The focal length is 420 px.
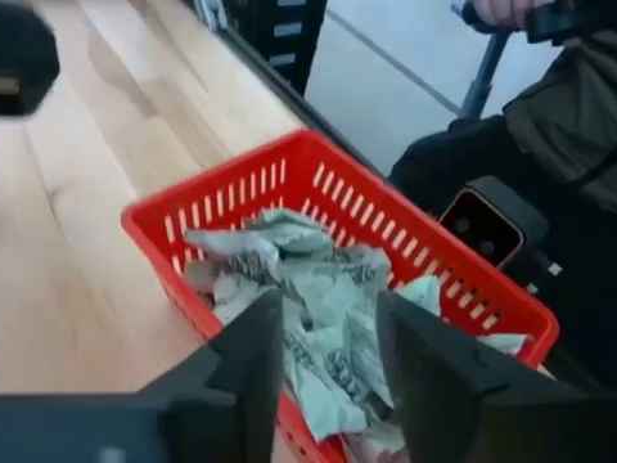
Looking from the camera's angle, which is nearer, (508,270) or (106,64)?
(508,270)

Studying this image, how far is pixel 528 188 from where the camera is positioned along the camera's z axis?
61.4cm

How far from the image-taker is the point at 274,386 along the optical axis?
8.6 cm

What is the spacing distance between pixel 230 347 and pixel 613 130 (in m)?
0.638

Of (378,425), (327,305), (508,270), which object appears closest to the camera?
(378,425)

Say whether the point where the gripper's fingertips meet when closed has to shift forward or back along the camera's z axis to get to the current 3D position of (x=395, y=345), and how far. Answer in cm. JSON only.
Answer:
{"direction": "back", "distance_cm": 1.7}

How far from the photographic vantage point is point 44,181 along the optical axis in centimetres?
23.5

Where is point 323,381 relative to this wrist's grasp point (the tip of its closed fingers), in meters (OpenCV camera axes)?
(-0.001, 0.029, 0.027)

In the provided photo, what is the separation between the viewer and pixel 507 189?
0.231 m

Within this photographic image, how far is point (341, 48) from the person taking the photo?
2.230 meters

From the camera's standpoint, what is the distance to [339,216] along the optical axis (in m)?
0.227

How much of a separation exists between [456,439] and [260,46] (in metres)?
0.580

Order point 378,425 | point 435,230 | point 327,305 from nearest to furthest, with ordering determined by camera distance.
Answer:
1. point 378,425
2. point 327,305
3. point 435,230

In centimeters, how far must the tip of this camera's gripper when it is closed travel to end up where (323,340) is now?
5.3

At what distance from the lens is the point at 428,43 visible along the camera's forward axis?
2.127 metres

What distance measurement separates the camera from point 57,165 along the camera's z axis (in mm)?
246

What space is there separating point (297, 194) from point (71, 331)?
0.131 meters

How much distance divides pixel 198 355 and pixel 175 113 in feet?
0.879

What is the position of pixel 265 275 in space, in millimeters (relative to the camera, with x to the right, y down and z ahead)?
(-19, 20, 184)

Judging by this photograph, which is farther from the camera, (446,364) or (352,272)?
(352,272)

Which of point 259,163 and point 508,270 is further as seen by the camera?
point 508,270

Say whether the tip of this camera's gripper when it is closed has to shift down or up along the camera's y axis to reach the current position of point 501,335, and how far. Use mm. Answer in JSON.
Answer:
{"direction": "down", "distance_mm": 22}

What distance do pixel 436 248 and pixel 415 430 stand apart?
124mm

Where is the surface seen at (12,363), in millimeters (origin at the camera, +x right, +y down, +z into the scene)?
(-125, 56, 170)

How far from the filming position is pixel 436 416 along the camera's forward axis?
73mm

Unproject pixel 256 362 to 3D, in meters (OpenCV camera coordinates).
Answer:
(-0.009, 0.022, 0.068)

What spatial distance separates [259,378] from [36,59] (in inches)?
5.32
